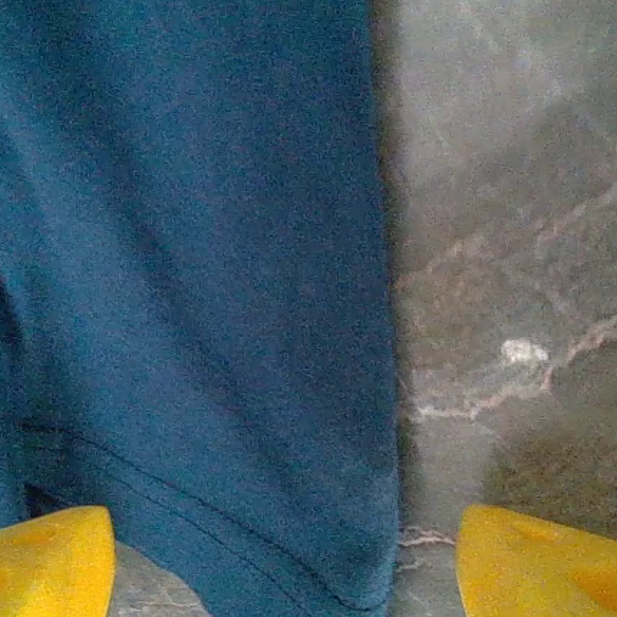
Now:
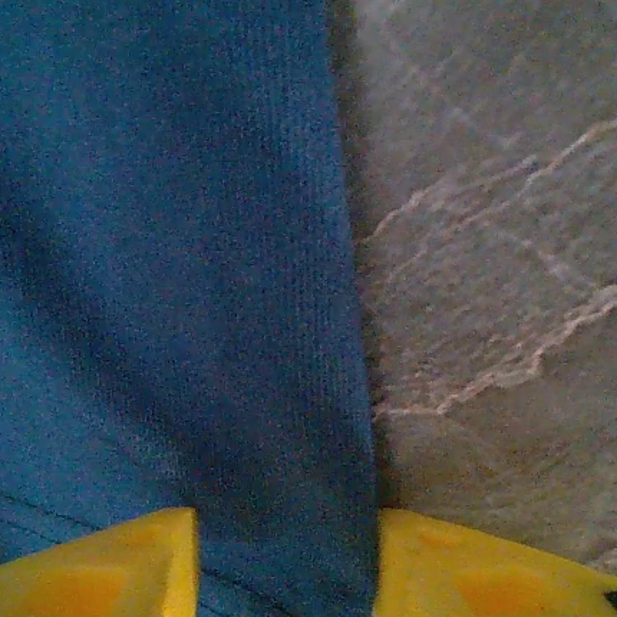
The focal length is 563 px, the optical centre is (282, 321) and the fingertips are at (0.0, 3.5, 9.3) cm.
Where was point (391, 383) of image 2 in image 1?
[434, 389]
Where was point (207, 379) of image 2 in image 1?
[277, 373]
